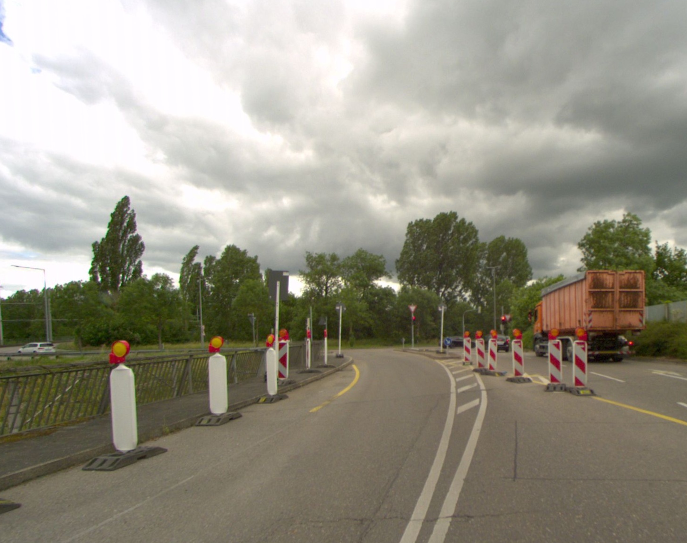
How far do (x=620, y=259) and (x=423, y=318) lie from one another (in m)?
35.3

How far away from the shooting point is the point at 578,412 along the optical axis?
7.56 meters

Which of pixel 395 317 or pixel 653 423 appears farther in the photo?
pixel 395 317

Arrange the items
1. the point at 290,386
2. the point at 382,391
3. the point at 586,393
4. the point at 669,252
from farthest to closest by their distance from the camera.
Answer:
the point at 669,252, the point at 290,386, the point at 382,391, the point at 586,393

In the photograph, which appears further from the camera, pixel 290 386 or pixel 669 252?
pixel 669 252

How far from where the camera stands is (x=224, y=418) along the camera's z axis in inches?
325

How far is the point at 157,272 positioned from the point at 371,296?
28.9m

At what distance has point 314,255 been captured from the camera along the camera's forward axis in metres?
76.6

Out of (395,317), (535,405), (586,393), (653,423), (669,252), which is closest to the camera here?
(653,423)

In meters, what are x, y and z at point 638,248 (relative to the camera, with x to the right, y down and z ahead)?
(30.32, -2.86, 39.21)

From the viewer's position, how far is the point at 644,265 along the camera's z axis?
36.8 meters

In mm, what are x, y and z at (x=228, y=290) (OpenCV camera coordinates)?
(-19306, 3857, 84478)

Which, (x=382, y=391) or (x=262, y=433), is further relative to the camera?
(x=382, y=391)

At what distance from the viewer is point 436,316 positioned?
73852 mm

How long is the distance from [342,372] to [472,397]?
870 cm

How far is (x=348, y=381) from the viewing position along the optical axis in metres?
14.9

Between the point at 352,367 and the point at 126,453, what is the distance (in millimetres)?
14795

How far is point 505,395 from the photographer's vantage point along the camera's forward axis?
33.8ft

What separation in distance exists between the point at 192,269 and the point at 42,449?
7935 centimetres

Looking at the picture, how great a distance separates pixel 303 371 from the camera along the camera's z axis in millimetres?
17451

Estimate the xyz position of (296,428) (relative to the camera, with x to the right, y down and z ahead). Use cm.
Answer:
(-80, 283, 787)

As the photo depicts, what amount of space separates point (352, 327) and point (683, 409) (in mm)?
66245

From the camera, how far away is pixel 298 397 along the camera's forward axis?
11.9 meters
